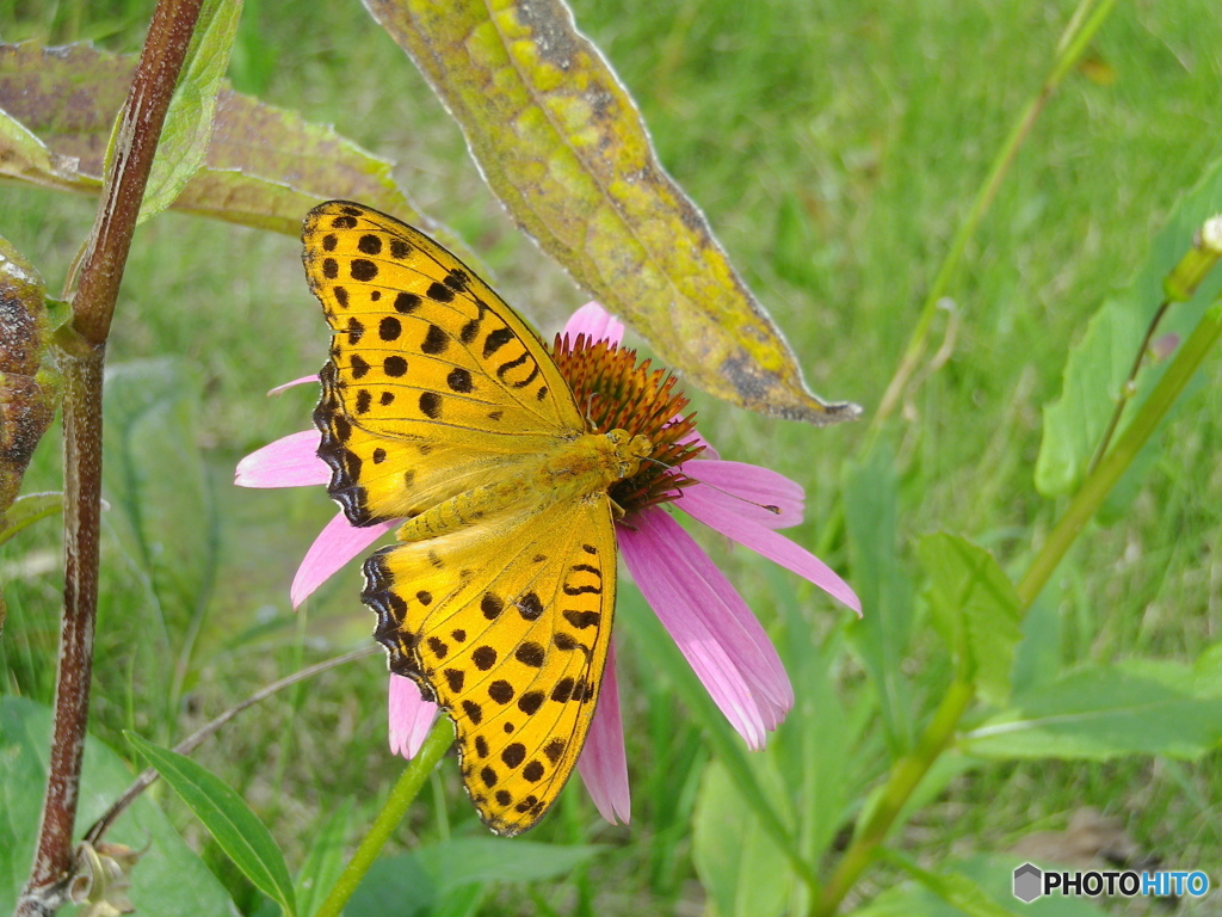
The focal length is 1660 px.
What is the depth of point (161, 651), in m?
0.231
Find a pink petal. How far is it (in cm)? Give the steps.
Pixel: (709, 622)
Opposite edges: (635, 515), (775, 727)
Size in the image = sqrt((775 - 635)^2 + (727 - 515)^2) = 254 px
Real size ≈ 2.8 cm
Depth = focal length * real size / size in the image = 1660 * 2.8 / 254 = 18.3 cm
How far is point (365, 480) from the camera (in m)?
0.175
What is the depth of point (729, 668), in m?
0.176
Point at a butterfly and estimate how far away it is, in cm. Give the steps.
Pixel: (468, 499)
Opposite edges: (375, 210), (551, 802)
Size in the image = sqrt((551 - 375)^2 + (802 - 210)^2) = 618 px
Real size ≈ 6.4 cm
Depth = focal length * real size / size in the image = 1660 * 6.4 / 618 = 17.2 cm
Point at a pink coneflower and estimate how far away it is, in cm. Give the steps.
Pixel: (642, 548)
Opposite edges: (241, 465), (857, 607)
Size in the image = sqrt((857 - 241)^2 + (607 - 465)^2) = 632 px
Real size ≈ 7.0 cm
Depth = focal length * real size / size in the image = 1660 * 7.0 / 632 = 18.4 cm
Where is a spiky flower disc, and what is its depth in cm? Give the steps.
Pixel: (631, 413)
Opposite edges: (580, 334), (679, 494)
Size in the image = sqrt((679 - 580)^2 + (494 - 334)^2) = 188 px
Real size ≈ 2.2 cm
Depth = focal length * real size / size in the image = 1660 * 2.2 / 188 = 19.4 cm
